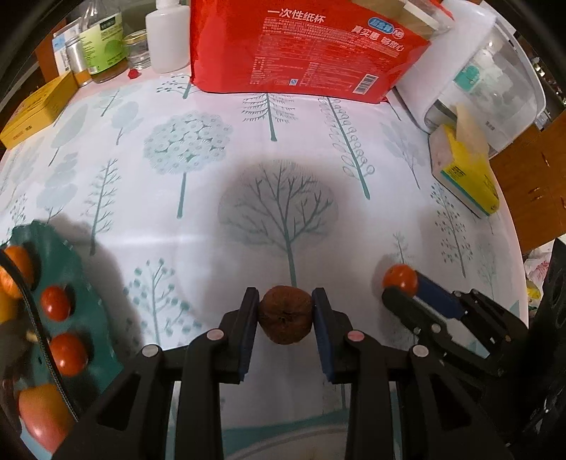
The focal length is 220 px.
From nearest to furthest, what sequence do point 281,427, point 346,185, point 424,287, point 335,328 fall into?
point 335,328 → point 281,427 → point 424,287 → point 346,185

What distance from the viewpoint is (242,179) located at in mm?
174

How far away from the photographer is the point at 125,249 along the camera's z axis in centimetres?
13.5

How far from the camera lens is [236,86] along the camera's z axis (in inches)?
7.84

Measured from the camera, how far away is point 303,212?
0.576 feet

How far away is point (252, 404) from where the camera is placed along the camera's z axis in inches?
4.72

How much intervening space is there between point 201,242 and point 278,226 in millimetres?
59

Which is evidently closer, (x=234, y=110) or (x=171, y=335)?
(x=171, y=335)

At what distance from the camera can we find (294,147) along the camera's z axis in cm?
19.8

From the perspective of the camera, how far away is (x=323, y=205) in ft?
0.598

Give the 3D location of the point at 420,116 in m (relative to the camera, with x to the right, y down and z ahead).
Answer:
(0.224, -0.201, 0.258)

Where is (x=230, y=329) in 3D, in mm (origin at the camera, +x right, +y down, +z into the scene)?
(-21, 37, 84)

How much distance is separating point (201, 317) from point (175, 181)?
4.32 inches

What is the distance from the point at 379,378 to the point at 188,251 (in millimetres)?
139

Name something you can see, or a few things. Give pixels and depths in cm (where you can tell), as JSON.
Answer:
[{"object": "green plate", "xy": [83, 280]}, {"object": "tabletop", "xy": [198, 219], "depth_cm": 15.5}, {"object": "brown wrinkly fruit", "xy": [285, 315], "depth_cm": 10.3}]

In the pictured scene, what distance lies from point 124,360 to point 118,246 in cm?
8.7

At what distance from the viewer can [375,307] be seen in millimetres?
163

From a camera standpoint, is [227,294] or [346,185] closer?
[227,294]
